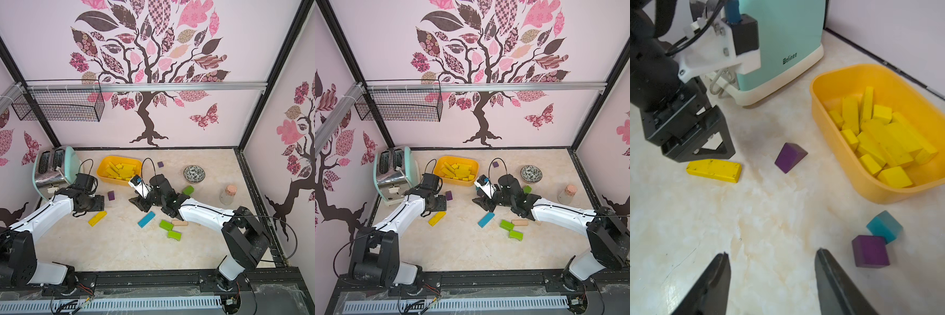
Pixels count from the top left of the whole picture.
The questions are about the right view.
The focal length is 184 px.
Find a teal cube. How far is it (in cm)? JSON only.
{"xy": [884, 227], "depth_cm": 22.2}
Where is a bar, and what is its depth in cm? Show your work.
Location: (714, 170)
Edges: (688, 164), (740, 173)
Span in the image = √((740 − 688)² + (173 − 164)²) = 53 px
Physical span ≈ 9.4 cm
Distance from the camera = focal length × physical span / span in the image = 184 × 9.4 / 53 = 32.6 cm
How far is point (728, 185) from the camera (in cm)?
30.7
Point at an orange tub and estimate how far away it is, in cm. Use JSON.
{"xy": [886, 195], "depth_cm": 23.6}
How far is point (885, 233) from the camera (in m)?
0.226
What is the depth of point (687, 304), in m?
0.062
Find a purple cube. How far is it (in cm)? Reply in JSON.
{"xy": [870, 251], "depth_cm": 21.5}
